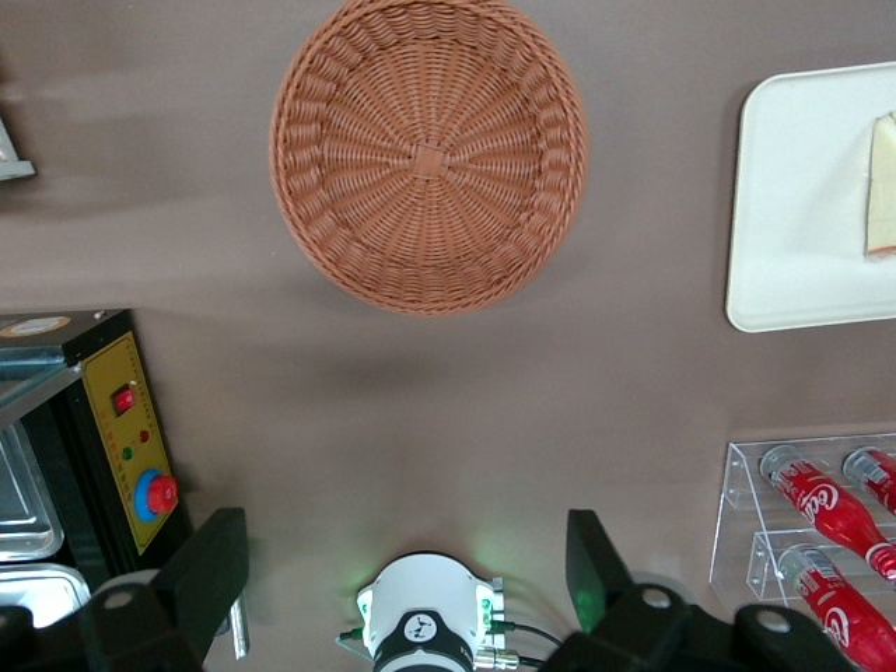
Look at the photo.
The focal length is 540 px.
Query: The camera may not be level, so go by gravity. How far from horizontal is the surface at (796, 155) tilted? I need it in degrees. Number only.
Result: 1
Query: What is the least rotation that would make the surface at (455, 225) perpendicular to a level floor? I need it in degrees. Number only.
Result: 89
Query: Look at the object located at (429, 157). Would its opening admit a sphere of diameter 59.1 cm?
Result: No
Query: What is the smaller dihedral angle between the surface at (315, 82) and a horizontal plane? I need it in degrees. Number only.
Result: 59
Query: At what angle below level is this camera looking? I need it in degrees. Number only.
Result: 70
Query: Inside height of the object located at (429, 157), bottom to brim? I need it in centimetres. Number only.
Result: 4.7
